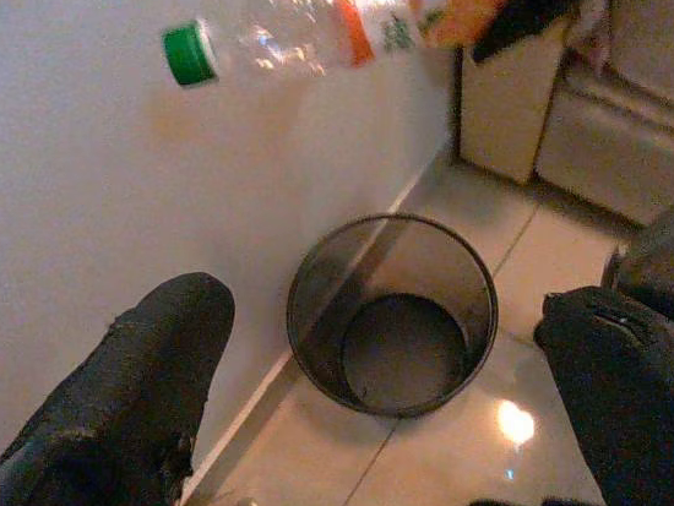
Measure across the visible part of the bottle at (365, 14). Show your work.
Physical size ≈ 17.0 cm
Edge pixels: (164, 36), (498, 1)
Apparent size = √((498 − 164)² + (36 − 1)²) = 336 px
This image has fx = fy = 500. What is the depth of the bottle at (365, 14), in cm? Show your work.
Depth = focal length × physical size ÷ apparent size = 500 × 17.0 ÷ 336 = 25.3 cm
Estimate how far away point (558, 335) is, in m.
0.095
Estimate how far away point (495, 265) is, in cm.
87.9
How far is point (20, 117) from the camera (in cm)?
28.1
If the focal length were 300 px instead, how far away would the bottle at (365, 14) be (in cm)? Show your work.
Depth = focal length × physical size ÷ apparent size = 300 × 17.0 ÷ 336 = 15.2 cm
